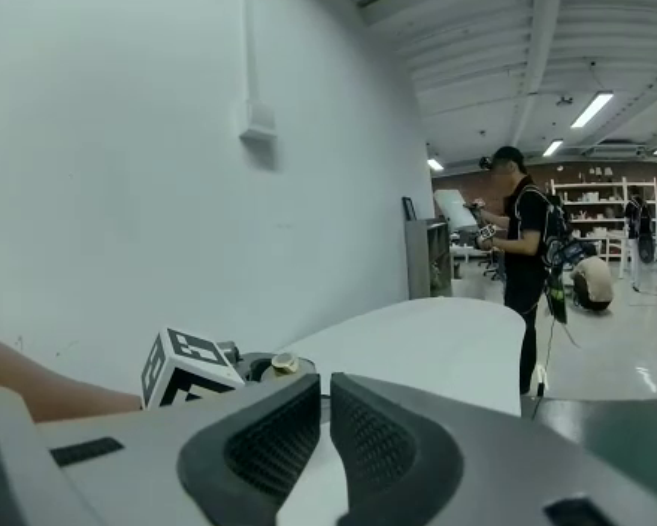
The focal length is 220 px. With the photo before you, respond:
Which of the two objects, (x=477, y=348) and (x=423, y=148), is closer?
(x=477, y=348)

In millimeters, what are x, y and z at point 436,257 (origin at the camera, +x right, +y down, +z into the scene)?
(743, -37, 1470)

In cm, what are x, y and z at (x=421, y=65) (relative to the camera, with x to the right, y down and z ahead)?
(90.9, -191.2, 169.0)

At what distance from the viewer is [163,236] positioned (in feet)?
1.163

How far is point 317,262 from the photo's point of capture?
2.283 feet

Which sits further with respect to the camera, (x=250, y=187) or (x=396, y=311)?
(x=396, y=311)

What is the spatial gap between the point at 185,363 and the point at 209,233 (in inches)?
13.27

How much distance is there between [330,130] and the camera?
0.748 m

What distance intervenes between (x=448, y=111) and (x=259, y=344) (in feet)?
11.742

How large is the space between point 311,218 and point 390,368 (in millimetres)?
461

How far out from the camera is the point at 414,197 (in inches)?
59.40

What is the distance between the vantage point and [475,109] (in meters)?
2.456

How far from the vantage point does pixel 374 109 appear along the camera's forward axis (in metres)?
1.043

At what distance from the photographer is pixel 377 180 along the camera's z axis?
103.4 cm

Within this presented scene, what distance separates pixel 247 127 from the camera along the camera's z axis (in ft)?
1.472

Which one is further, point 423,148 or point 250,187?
point 423,148

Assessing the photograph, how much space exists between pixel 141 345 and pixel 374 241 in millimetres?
904

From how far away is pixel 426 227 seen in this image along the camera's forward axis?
1.251m

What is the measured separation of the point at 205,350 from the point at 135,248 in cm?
26.7

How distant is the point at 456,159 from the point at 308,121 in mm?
5388

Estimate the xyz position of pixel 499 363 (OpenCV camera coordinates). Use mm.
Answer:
(355, 208, 382)

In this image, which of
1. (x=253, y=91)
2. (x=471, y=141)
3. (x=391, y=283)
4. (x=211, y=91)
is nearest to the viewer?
(x=211, y=91)

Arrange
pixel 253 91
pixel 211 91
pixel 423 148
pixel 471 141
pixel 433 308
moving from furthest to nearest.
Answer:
pixel 471 141 > pixel 423 148 > pixel 433 308 > pixel 253 91 > pixel 211 91
